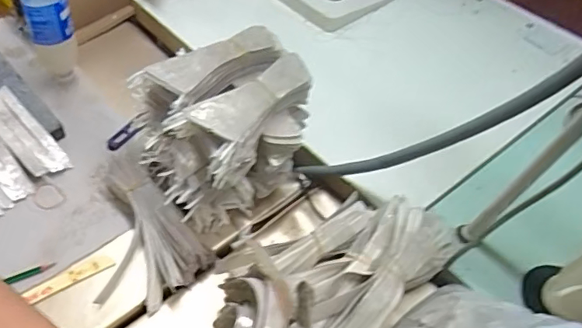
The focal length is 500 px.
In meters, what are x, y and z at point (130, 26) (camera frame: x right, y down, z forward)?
(-0.297, -0.254, 0.899)

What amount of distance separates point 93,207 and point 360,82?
543mm

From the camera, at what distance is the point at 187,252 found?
58.4cm

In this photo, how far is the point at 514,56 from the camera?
0.951 metres

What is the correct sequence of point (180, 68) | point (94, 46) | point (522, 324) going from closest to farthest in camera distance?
1. point (522, 324)
2. point (180, 68)
3. point (94, 46)

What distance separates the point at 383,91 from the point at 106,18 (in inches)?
20.68

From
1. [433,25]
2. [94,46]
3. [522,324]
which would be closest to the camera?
[522,324]

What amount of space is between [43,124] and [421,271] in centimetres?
55.2

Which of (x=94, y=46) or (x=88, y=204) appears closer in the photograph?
(x=88, y=204)

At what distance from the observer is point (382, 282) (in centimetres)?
56.2

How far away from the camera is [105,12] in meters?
0.897

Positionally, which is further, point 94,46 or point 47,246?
point 94,46

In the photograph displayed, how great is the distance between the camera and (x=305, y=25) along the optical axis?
0.899 m

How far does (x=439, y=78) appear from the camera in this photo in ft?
3.169

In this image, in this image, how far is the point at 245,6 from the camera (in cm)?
94.1

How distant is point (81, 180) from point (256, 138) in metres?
0.272

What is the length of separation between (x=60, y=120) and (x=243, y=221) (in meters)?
0.320

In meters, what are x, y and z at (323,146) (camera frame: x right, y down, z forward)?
(0.060, -0.035, 1.051)

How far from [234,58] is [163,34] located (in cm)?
33.8

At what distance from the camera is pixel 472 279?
2.077ft

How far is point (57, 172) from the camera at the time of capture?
2.178 ft

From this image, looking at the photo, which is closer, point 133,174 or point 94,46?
point 133,174

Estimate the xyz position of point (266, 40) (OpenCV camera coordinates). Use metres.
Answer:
(-0.033, -0.153, 0.630)
